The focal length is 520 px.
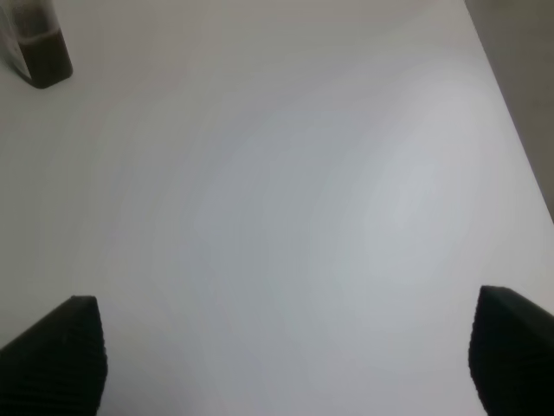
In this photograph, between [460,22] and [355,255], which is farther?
[460,22]

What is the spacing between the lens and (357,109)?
0.489 meters

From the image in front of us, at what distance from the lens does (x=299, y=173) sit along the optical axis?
17.01 inches

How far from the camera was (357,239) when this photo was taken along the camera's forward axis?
0.395 meters

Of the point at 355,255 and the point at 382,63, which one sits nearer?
the point at 355,255

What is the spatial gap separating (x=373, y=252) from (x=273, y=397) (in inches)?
5.17

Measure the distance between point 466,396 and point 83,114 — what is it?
369mm

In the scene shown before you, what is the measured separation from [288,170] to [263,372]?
0.173 m

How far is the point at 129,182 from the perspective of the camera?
1.350 ft

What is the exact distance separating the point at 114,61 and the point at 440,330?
0.377 metres

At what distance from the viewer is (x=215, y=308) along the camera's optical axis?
0.350 m

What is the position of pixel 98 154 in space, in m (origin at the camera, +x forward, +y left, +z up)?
(0.427, 0.144, 0.046)

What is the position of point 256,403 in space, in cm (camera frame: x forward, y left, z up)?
(31.4, 1.1, -11.5)

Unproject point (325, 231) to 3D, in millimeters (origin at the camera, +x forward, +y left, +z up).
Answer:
(397, -39, -16)

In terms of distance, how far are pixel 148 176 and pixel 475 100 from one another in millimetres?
320

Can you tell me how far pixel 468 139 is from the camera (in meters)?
0.474

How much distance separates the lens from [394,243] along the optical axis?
39.6cm

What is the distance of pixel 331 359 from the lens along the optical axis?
335 mm

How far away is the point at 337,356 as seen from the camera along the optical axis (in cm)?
33.6

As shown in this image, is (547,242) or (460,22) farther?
(460,22)

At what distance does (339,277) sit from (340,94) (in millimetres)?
205
